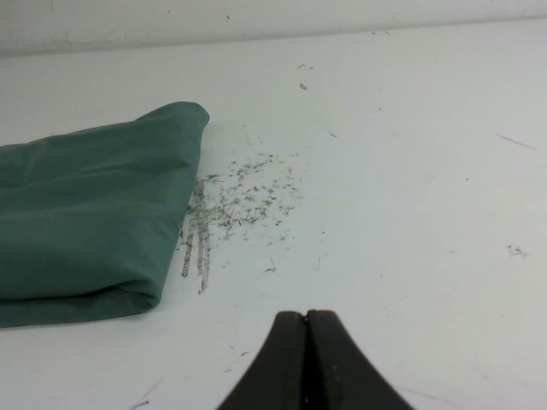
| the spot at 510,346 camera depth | 282 millimeters |
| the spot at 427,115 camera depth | 520 millimeters |
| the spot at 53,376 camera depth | 304 millimeters |
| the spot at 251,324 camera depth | 318 millimeters |
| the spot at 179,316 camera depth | 331 millimeters |
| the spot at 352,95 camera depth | 583 millimeters |
